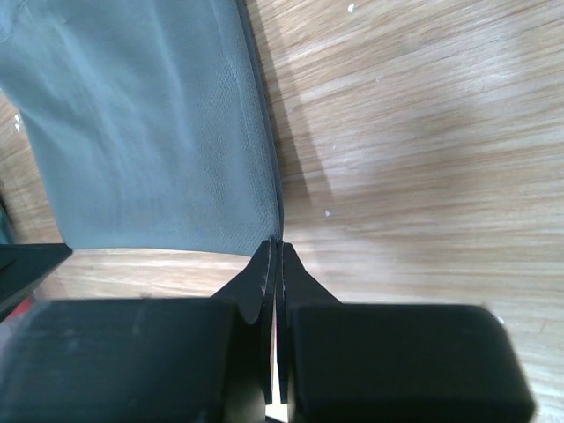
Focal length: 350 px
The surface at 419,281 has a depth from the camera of fourteen centimetres.
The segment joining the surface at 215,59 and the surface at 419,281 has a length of thirteen centimetres.
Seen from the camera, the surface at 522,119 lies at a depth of eleven centimetres.
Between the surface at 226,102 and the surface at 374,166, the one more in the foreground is the surface at 374,166.
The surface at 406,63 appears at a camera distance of twelve centimetres.
